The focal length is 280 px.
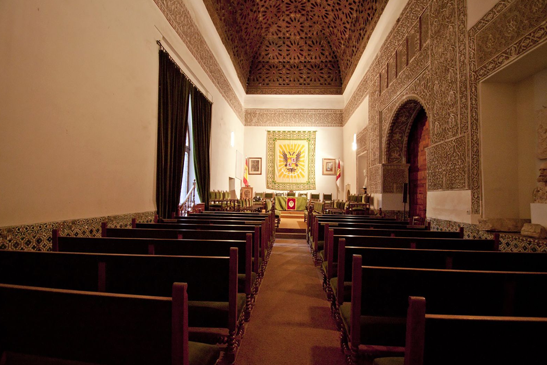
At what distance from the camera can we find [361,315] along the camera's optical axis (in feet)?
5.20

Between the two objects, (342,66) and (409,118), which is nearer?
(409,118)

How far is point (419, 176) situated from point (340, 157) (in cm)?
666

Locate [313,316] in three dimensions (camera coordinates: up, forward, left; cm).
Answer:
(-121, 255, -36)

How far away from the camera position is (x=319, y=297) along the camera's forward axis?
9.81 ft

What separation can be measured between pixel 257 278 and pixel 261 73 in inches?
464

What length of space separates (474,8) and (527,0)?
94 centimetres

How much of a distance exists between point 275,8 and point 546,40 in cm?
952

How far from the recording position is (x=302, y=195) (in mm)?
13116

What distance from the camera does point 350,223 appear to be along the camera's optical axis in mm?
4065

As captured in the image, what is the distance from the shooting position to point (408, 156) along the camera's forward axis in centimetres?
729

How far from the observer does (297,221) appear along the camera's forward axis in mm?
9785

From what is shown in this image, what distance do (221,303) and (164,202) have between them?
12.0 ft

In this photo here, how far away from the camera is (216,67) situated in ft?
28.6

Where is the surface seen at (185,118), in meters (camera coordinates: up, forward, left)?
(1.34, 5.94, 1.86)

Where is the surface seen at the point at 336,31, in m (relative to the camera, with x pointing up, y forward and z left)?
(5.65, 10.63, -2.36)

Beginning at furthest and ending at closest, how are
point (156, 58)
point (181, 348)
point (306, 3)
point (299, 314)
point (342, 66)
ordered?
1. point (342, 66)
2. point (306, 3)
3. point (156, 58)
4. point (299, 314)
5. point (181, 348)

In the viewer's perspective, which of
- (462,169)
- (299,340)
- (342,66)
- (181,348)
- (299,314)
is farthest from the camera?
(342,66)

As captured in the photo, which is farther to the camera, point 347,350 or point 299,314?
point 299,314

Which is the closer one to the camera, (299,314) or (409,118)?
(299,314)

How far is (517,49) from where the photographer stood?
298 cm

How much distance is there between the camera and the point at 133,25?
4.11 m

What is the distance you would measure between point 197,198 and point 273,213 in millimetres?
2968
